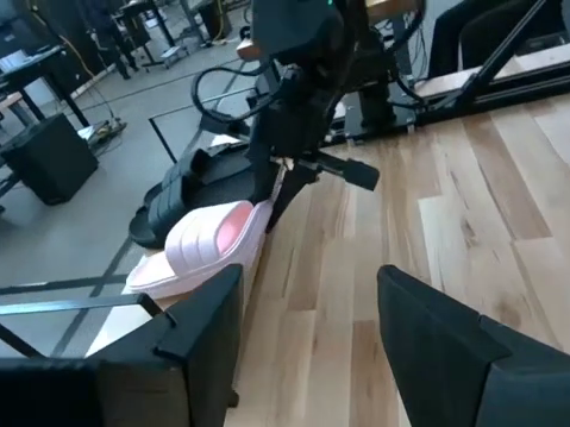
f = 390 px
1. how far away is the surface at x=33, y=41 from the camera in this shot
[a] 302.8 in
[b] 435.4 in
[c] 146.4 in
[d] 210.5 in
[c]
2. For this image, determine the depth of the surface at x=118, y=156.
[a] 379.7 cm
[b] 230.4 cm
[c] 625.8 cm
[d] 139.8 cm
[a]
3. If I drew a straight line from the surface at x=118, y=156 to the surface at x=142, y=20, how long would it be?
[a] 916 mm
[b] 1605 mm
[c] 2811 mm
[c]
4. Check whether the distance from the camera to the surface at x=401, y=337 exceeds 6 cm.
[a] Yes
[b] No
[a]
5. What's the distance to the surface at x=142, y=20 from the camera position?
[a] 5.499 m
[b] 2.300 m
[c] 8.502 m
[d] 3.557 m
[a]
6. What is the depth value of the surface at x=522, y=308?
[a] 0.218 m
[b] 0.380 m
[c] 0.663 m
[b]
